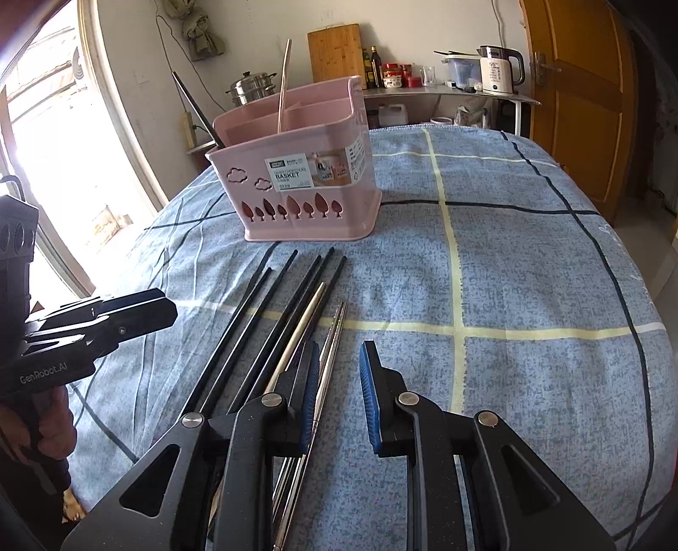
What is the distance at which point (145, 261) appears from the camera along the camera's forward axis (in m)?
0.319

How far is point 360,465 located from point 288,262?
6.66 inches

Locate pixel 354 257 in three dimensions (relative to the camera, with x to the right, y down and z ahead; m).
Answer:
(0.014, -0.023, 0.219)

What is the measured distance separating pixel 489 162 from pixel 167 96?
1.595m

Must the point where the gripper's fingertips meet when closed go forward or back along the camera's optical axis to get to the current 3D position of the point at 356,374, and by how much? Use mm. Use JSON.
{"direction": "forward", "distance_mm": 20}

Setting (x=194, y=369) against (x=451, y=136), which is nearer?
(x=194, y=369)

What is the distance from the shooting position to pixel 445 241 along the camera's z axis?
20.7 centimetres

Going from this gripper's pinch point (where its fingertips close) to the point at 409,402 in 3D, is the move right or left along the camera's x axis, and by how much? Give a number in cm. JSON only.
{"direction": "right", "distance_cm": 2.3}

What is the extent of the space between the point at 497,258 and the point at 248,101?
1.453 meters

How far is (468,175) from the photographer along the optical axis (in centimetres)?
27.9

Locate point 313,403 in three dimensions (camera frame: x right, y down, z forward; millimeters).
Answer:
(-8, 42, 85)

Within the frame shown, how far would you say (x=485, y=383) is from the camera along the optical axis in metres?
0.124

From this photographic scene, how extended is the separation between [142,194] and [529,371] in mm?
1643

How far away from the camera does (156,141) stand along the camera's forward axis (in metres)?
0.989

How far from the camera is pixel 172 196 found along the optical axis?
1195mm

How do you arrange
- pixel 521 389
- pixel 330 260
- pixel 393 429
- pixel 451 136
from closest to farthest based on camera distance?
pixel 393 429, pixel 521 389, pixel 330 260, pixel 451 136

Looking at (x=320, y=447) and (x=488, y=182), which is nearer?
(x=320, y=447)

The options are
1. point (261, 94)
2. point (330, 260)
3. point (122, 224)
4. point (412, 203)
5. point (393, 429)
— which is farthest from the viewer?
point (122, 224)

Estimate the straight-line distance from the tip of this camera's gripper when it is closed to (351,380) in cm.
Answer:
2.8

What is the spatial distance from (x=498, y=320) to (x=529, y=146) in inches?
16.47

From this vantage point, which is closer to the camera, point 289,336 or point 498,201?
point 289,336

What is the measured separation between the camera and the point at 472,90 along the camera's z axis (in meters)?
0.742

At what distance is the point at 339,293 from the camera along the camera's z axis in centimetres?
19.6

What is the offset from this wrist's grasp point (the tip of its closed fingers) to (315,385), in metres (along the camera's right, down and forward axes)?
(-0.009, 0.001, -0.036)

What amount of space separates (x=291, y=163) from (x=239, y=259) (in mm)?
112

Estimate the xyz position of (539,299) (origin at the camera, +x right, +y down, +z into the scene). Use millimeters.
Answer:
(145, 11, 146)

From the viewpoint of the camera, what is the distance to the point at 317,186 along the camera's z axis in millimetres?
211
